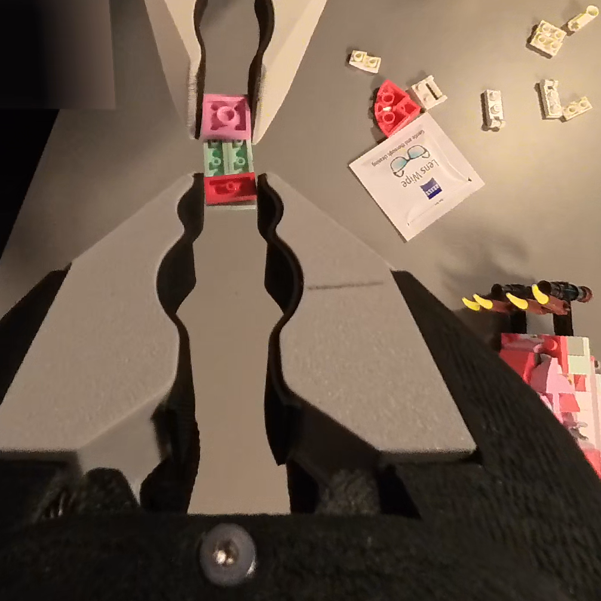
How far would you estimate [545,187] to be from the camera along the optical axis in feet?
0.913

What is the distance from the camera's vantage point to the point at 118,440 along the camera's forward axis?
0.067 meters

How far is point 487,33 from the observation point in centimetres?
27.8

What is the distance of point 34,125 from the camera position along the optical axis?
0.286 meters

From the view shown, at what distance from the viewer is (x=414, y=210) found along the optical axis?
0.850 ft

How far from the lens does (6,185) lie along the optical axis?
0.280 metres

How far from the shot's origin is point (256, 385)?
238mm

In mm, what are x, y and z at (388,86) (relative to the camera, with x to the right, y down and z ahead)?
(47, -119, 257)

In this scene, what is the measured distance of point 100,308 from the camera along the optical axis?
0.084 metres

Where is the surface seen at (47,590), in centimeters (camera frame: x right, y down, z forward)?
(-2.5, 2.8, 5.0)

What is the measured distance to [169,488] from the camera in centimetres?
22.6

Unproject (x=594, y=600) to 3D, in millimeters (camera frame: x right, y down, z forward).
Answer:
(30, 30, 61)
